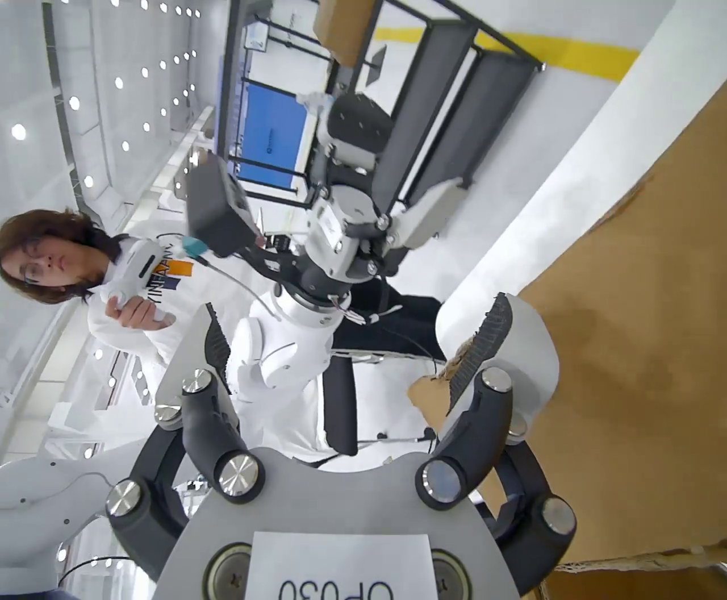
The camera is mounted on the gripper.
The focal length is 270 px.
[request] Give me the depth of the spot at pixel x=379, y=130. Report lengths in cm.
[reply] Somewhere near 20.8 cm.
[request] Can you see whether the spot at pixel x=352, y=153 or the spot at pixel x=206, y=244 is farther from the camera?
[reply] The spot at pixel x=352, y=153 sits farther back.
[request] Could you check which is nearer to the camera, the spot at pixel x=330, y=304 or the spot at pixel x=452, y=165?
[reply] Going with the spot at pixel x=330, y=304.
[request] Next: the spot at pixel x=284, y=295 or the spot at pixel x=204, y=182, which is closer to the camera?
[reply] The spot at pixel x=204, y=182 sits closer.
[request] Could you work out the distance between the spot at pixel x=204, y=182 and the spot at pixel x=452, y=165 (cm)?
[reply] Roughly 140.7 cm.
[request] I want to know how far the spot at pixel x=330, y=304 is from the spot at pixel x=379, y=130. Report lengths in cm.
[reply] approx 14.6 cm
